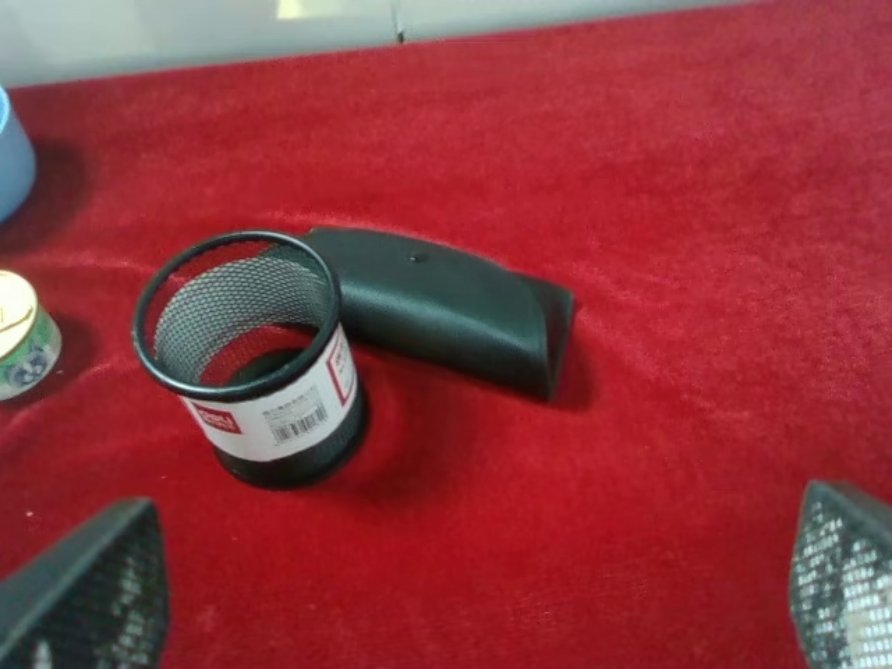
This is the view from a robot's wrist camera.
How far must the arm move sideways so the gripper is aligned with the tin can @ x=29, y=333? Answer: 21.0 cm to the left
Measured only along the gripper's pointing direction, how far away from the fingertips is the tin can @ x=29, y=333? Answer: 31.9 cm
